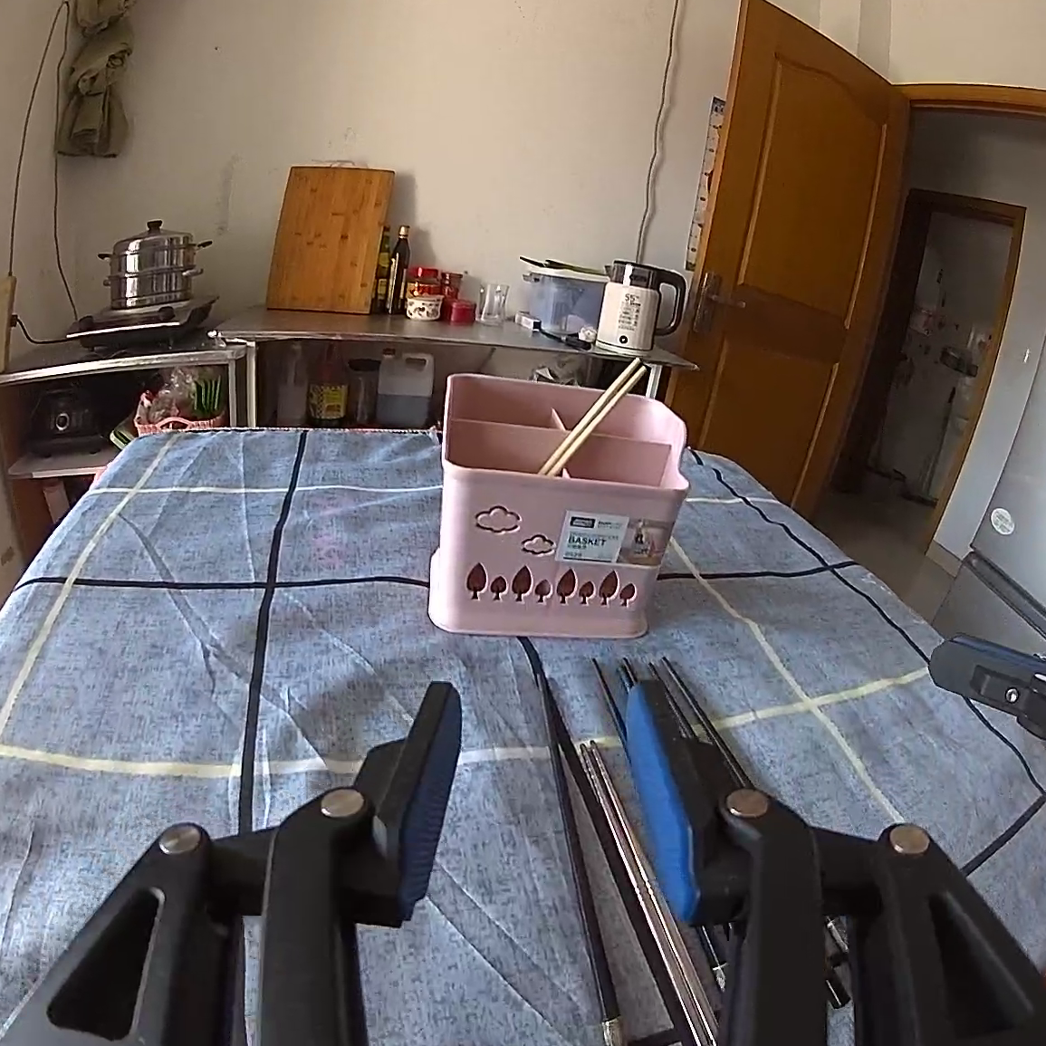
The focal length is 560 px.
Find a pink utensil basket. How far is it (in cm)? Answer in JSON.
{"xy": [546, 557], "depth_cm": 33.0}
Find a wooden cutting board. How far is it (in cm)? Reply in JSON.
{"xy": [334, 210], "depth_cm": 125.1}
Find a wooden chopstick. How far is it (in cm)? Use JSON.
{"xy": [576, 438], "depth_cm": 33.2}
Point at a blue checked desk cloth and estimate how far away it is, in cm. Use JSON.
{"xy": [119, 684], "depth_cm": 23.8}
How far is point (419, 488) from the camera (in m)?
0.505
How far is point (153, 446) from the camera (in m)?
0.494
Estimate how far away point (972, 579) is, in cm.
86.4
